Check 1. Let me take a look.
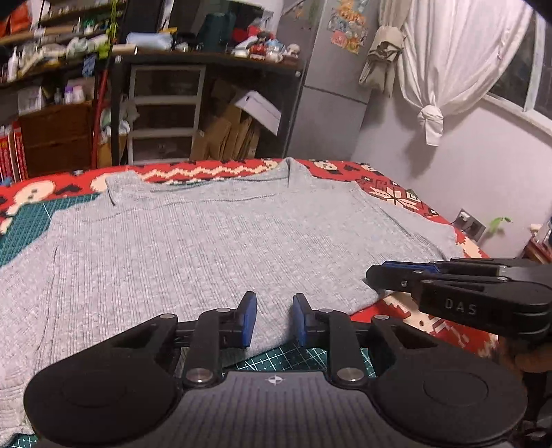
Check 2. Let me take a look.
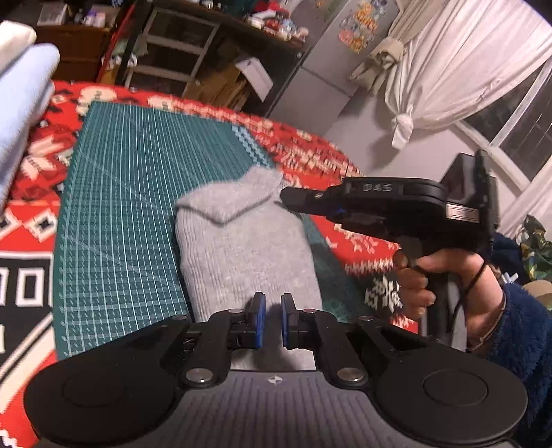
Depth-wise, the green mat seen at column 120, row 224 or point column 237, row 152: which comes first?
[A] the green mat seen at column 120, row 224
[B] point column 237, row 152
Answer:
A
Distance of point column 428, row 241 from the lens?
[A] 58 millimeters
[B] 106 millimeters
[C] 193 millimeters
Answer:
C
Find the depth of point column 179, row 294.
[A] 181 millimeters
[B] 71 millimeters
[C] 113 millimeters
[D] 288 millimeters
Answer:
A
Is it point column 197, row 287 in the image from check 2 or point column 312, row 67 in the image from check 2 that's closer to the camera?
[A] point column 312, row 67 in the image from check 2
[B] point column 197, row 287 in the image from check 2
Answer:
B
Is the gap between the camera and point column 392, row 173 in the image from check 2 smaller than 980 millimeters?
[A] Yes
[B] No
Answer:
B
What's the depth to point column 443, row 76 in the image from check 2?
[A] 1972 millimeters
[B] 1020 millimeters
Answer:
B
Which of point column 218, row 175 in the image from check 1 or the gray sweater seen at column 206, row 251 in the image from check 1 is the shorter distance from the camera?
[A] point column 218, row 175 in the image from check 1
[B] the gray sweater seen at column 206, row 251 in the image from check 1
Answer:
B
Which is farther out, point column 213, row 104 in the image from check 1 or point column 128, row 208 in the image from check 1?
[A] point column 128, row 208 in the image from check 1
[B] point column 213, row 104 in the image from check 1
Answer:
B
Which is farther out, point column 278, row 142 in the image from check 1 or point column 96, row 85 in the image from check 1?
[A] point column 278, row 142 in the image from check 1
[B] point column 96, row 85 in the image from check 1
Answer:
A
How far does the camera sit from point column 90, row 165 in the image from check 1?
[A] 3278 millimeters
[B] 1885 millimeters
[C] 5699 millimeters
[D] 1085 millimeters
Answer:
D
